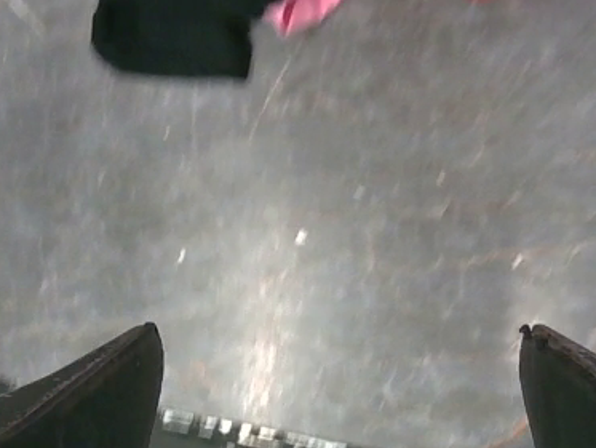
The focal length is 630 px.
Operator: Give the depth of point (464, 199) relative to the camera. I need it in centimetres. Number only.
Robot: 43.7
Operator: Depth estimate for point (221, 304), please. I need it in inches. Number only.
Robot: 19.2
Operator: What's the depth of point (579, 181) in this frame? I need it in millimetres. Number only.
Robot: 416
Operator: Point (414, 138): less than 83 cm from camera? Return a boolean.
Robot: true
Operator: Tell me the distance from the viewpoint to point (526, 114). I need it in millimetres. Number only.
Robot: 428
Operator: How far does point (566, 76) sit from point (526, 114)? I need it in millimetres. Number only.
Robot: 36
